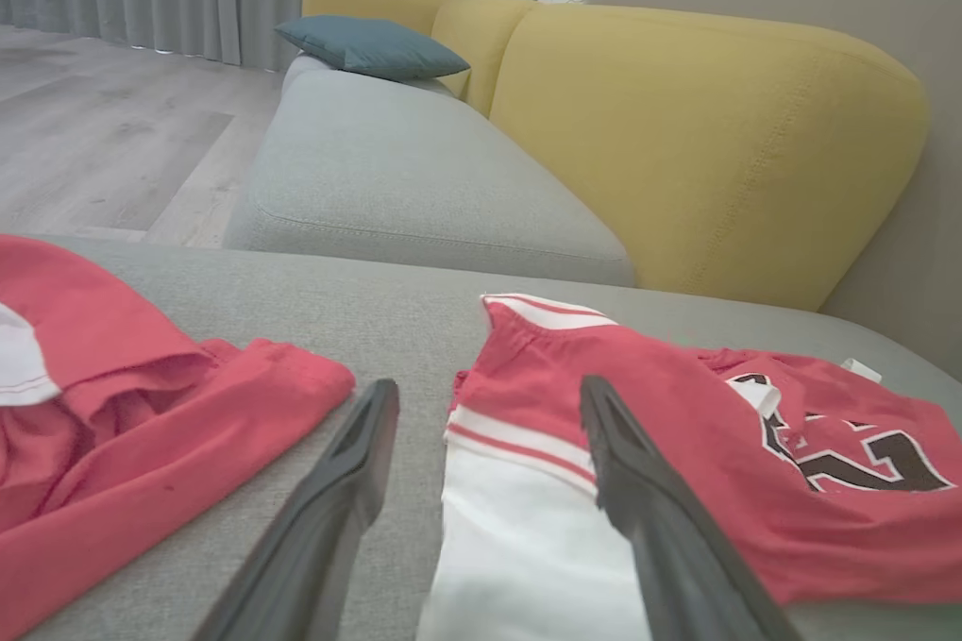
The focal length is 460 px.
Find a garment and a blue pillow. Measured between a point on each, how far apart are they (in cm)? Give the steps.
Garment: at (76, 424), depth ≈ 17.0 cm
Blue pillow: at (366, 46), depth ≈ 138.8 cm
Gap across the image ≈ 98.5 cm
Depth gap = 138.8 − 17.0 = 121.8 cm
Distance = √(gap across the image² + depth gap²) = √(98.5² + 121.8²) = 156.6 cm
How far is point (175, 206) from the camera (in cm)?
117.1
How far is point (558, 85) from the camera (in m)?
1.056
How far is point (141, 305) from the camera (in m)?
0.213
